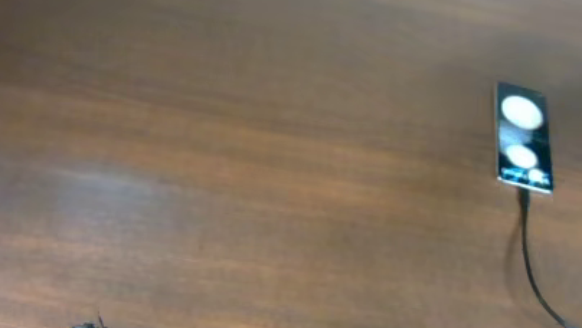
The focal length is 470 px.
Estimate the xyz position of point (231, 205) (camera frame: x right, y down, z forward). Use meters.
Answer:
(-0.059, 0.042, 0.476)

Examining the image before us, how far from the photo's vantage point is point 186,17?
0.626m

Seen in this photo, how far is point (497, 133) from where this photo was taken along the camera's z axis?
0.572 m

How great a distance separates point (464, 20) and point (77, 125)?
0.546m

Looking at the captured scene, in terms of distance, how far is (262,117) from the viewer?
1.792ft

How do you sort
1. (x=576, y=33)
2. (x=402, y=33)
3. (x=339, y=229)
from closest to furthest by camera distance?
1. (x=339, y=229)
2. (x=402, y=33)
3. (x=576, y=33)

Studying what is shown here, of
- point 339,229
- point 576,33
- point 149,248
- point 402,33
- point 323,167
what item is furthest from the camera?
point 576,33

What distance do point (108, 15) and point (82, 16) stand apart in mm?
29

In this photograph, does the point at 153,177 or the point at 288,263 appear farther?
the point at 153,177

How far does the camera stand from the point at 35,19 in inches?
23.39

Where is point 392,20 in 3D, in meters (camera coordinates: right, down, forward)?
(0.147, -0.205, 0.675)

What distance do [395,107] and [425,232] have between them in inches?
6.82

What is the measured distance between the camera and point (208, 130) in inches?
20.74

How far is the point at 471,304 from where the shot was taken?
17.30 inches

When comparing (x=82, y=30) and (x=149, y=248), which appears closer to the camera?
(x=149, y=248)

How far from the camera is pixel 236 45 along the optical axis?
0.608 meters

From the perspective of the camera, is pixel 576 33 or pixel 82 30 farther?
pixel 576 33

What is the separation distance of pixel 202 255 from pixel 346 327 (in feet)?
0.490

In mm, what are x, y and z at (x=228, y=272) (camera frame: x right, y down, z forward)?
(-57, 101, 436)

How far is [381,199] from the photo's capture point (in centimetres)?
49.9

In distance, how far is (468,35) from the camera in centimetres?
67.9

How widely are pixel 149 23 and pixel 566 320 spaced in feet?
1.930

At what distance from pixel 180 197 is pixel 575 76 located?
577 millimetres
